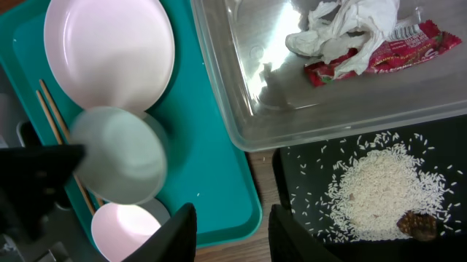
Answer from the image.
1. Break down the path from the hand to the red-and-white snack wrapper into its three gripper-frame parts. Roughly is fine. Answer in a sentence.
Go 19 centimeters to the right, 5 centimeters up and 18 centimeters forward.
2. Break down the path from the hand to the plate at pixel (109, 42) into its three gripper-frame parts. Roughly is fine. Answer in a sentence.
Go 17 centimeters to the left, 5 centimeters up and 26 centimeters forward.
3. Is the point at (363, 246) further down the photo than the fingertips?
Yes.
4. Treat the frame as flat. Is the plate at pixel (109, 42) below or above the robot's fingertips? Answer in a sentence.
The plate at pixel (109, 42) appears above the robot's fingertips in the frame.
